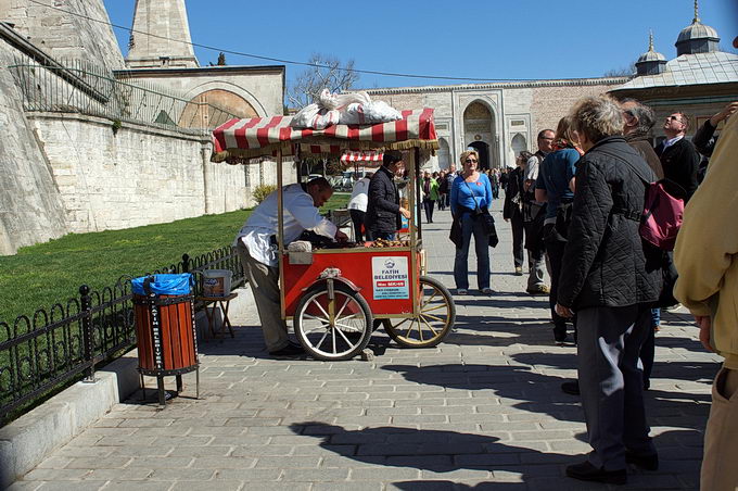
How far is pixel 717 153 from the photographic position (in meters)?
2.60

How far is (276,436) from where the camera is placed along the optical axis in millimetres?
5027

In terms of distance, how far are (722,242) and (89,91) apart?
25647 mm

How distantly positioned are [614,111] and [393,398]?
2.85 meters

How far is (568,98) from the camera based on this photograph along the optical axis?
71.7 meters

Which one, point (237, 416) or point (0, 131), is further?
point (0, 131)

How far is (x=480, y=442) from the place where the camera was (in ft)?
15.6

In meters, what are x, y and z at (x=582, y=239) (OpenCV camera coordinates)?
(1.13, -0.03, 3.90)

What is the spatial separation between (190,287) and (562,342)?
3733 mm

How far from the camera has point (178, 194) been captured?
87.9ft

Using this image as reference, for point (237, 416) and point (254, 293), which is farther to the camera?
point (254, 293)

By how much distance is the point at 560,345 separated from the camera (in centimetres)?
743

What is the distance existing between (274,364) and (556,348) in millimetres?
2797

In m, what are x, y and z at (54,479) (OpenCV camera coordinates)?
(-1.89, 1.40, 4.43)

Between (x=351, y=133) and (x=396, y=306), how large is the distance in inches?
68.8

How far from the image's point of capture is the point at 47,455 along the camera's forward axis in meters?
4.80

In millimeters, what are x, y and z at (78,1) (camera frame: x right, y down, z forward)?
(-13617, -11428, 34594)

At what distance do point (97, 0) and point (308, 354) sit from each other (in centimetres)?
3801

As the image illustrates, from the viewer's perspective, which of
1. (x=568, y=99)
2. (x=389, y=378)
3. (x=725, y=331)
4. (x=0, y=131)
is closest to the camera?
(x=725, y=331)

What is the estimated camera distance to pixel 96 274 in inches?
452

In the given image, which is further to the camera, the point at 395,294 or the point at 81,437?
the point at 395,294

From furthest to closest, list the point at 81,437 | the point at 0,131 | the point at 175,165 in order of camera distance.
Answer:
the point at 175,165 → the point at 0,131 → the point at 81,437

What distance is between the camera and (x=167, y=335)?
5.88 m
